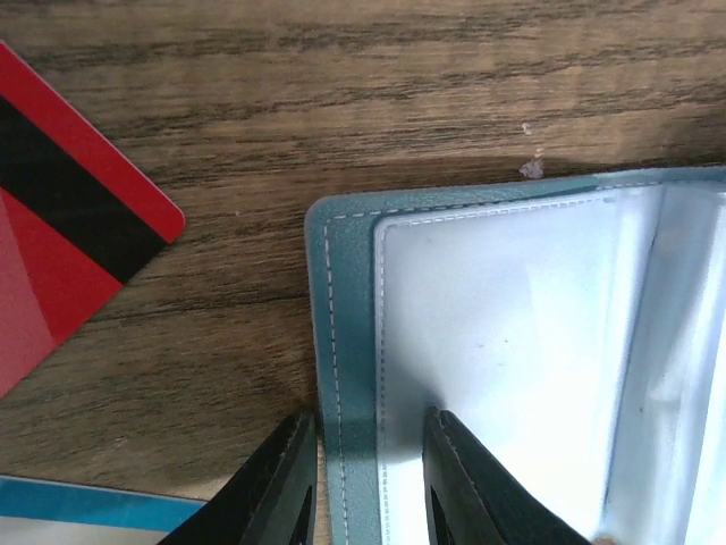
**So in this shot, is the holder at (x=511, y=342) right or left of the blue card at (x=92, y=504)?
(A) right
(B) left**
A

**Which direction on screen, down or up, brings the blue card at (x=92, y=504) to the holder at (x=511, y=342)?
(A) down
(B) up**
B

